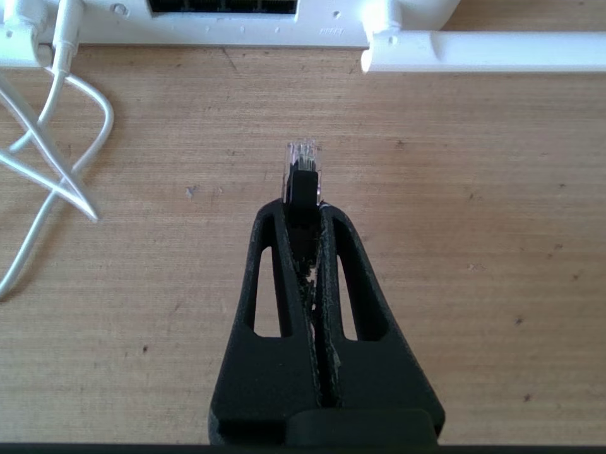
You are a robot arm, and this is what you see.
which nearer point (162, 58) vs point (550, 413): point (550, 413)
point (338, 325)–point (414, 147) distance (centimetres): 11
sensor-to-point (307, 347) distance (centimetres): 8
